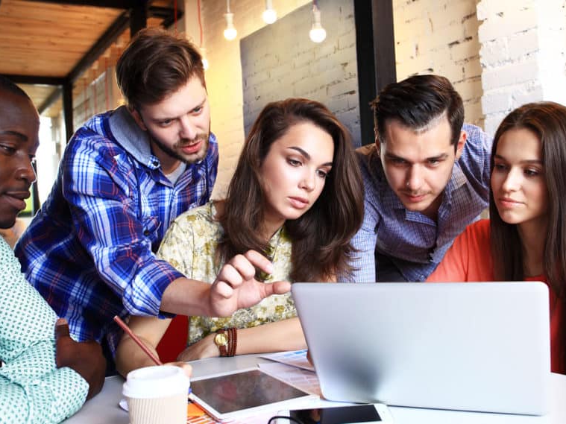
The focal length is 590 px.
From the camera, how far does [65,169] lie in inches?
63.1

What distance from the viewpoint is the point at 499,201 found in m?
1.60

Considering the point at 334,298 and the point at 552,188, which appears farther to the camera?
the point at 552,188

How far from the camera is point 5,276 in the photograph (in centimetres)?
125

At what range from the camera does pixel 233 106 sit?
4.75 meters

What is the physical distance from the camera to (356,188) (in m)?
1.79

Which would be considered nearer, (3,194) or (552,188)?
(3,194)

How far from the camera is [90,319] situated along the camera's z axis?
187 centimetres

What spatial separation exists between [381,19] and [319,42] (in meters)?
1.12

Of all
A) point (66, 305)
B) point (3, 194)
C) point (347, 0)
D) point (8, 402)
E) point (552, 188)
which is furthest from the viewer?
point (347, 0)

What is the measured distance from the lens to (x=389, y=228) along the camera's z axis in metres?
2.11

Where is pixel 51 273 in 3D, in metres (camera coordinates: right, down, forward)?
(-0.72, 0.19, 1.83)

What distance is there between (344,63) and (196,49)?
6.01 ft

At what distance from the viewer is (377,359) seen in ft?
3.20

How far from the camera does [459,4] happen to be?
285 centimetres

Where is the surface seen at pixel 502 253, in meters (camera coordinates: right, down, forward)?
(0.61, 0.12, 1.65)

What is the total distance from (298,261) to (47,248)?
78cm

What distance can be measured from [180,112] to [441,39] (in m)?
1.80

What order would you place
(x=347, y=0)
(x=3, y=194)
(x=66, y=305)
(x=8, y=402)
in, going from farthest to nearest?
1. (x=347, y=0)
2. (x=66, y=305)
3. (x=3, y=194)
4. (x=8, y=402)

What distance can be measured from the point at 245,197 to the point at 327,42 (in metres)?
2.14

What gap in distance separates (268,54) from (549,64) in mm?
2247

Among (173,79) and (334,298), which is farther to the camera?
(173,79)

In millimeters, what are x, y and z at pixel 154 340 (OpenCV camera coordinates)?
(-342, 342, 1577)
